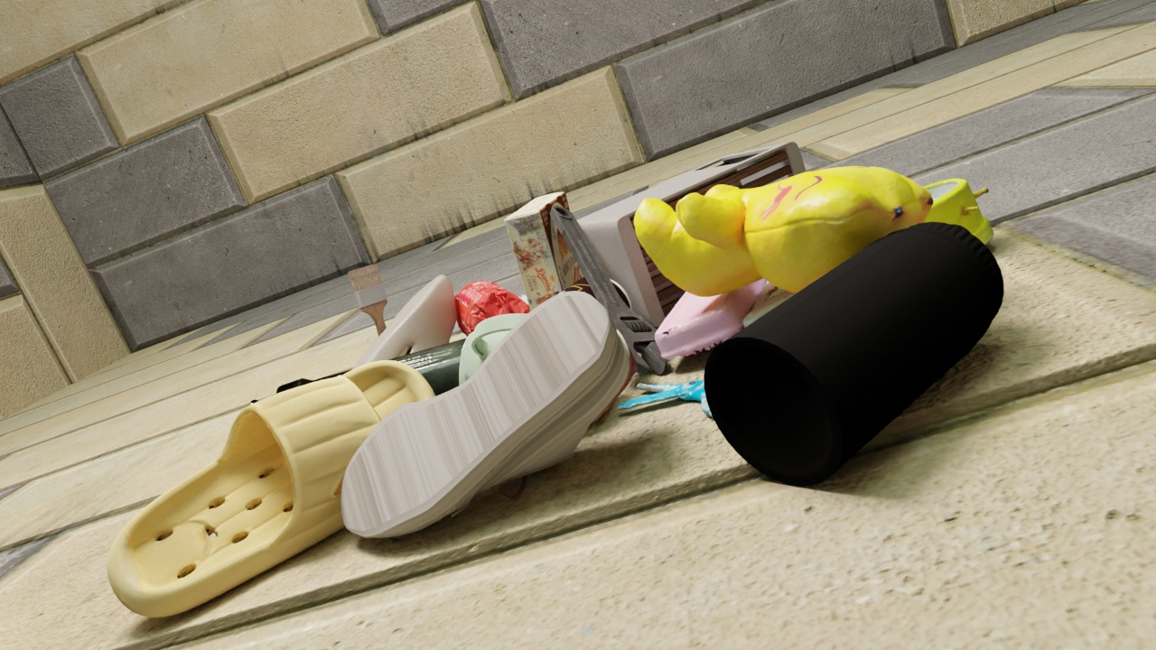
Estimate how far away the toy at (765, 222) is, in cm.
59.8
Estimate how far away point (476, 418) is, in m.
0.522
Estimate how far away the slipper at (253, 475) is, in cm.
59.8
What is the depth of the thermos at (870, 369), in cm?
47.6
